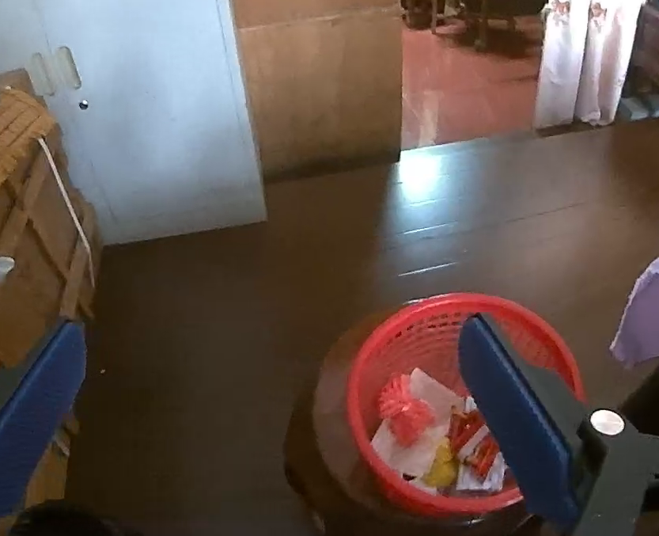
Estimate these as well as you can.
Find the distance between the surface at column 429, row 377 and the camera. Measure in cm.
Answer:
Its depth is about 53 centimetres.
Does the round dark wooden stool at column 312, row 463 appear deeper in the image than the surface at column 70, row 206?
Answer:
No
